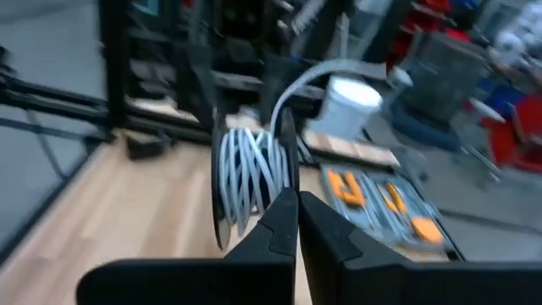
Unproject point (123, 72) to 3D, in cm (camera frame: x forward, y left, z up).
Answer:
(51.3, 28.1, 15.4)

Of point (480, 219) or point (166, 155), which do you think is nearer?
point (166, 155)

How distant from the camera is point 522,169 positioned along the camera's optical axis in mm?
2512

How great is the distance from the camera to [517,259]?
189.7cm

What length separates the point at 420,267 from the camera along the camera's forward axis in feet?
0.113

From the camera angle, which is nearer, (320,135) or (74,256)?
(74,256)

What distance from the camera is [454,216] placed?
2101 mm

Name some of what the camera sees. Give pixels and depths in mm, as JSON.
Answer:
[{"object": "round reel", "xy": [246, 183], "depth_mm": 122}]

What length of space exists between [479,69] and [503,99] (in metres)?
0.932

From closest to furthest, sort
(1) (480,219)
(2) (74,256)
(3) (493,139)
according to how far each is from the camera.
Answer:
(2) (74,256) < (1) (480,219) < (3) (493,139)

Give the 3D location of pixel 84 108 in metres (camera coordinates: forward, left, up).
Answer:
(0.572, 0.396, 0.095)

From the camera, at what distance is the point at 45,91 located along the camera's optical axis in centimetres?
57.8

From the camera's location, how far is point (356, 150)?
31.06 inches

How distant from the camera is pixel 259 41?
0.226 meters

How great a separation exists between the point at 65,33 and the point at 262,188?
3189mm

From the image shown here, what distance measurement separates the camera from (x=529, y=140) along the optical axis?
233.5 centimetres

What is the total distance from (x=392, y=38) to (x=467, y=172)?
2214 millimetres

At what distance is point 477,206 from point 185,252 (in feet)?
8.830
